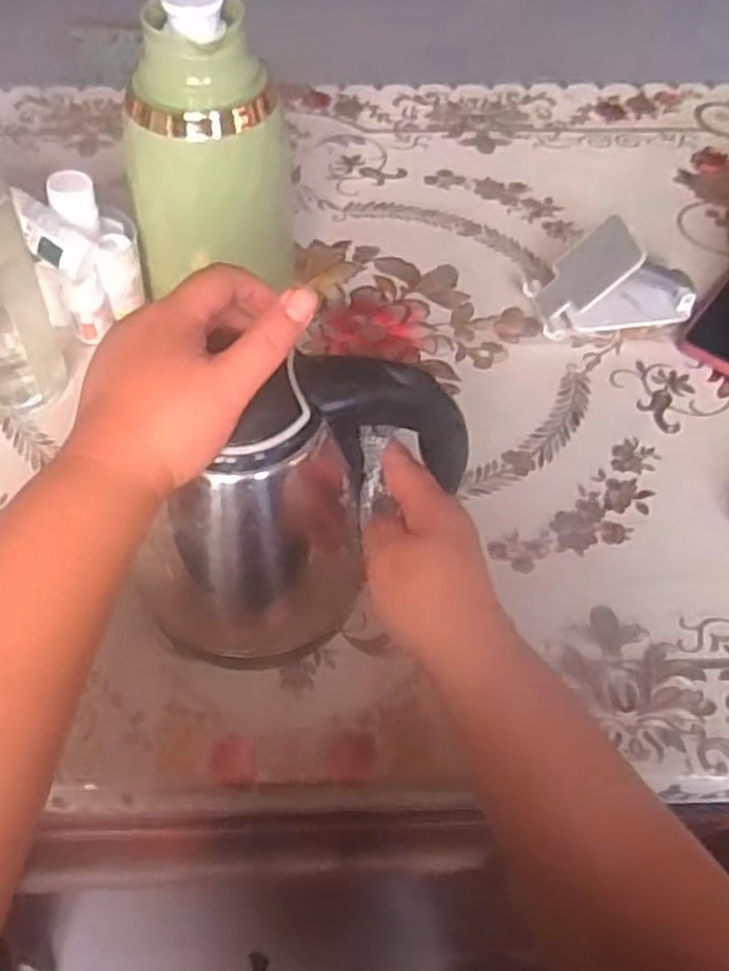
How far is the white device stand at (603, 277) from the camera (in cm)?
68.3
